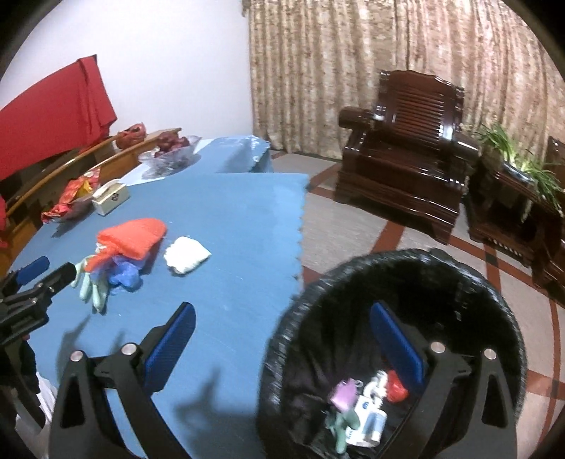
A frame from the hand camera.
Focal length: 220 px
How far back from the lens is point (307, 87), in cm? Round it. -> 184 centimeters
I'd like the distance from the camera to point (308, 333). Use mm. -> 226 millimeters
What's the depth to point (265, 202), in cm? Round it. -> 47 centimeters
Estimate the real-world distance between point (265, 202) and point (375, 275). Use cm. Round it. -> 28 centimeters
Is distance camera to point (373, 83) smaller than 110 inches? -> yes
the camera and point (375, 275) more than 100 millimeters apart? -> yes
